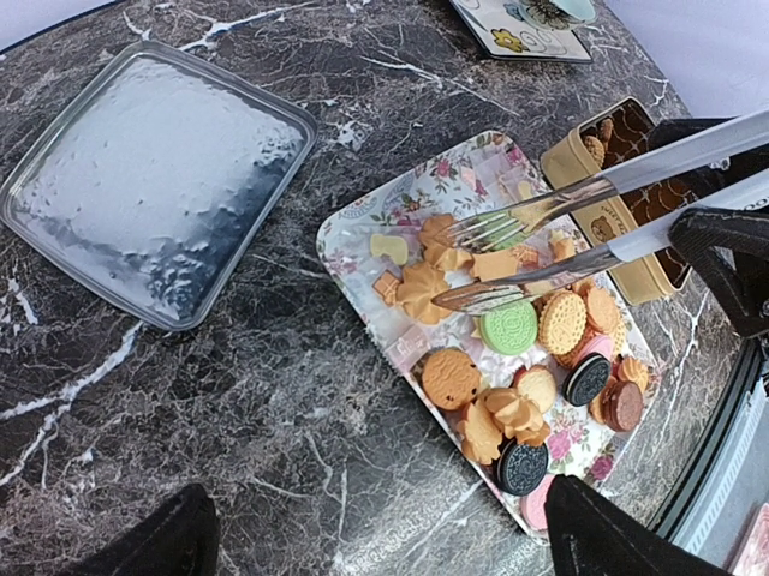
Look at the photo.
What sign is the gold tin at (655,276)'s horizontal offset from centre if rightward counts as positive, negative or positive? positive
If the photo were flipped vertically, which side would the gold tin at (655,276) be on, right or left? right
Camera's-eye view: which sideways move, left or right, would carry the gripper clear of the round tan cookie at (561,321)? left
